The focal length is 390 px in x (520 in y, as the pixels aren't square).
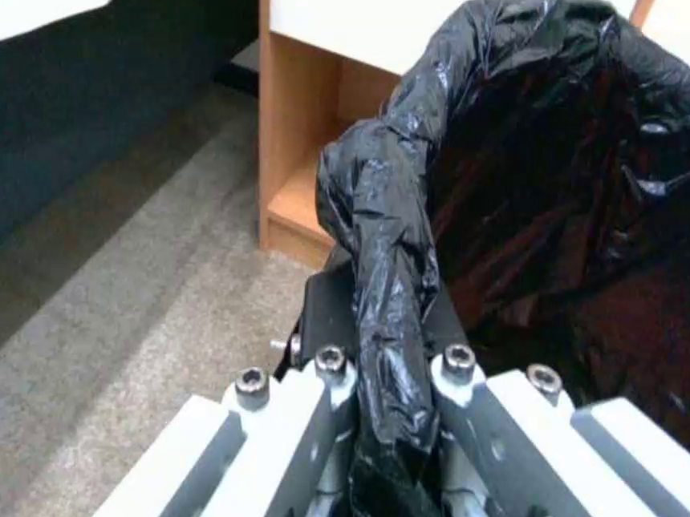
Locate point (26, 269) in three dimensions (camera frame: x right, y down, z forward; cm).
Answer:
(-48.8, 1.3, 57.7)

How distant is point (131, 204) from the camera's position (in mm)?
696

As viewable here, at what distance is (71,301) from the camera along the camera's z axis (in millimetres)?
556

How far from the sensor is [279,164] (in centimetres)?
62.8

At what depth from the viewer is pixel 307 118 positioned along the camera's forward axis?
68.7 cm

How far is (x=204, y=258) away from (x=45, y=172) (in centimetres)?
28.4

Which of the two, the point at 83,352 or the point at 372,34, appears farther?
the point at 83,352

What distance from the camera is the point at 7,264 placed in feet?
1.895

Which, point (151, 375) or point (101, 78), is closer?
point (101, 78)

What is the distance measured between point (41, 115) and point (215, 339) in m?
0.292

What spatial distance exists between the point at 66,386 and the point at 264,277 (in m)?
0.290

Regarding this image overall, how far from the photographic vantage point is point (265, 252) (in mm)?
673

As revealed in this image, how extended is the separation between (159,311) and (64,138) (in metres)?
0.237

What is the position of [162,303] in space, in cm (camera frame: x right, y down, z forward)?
(-27.6, 5.1, 58.0)

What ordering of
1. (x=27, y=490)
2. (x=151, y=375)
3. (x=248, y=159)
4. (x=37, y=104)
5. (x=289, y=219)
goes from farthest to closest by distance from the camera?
(x=248, y=159) → (x=289, y=219) → (x=151, y=375) → (x=27, y=490) → (x=37, y=104)

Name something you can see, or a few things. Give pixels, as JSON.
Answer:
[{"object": "crinkly black bag", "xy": [386, 245]}]

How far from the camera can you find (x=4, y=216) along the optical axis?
346mm

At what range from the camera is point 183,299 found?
0.589 m
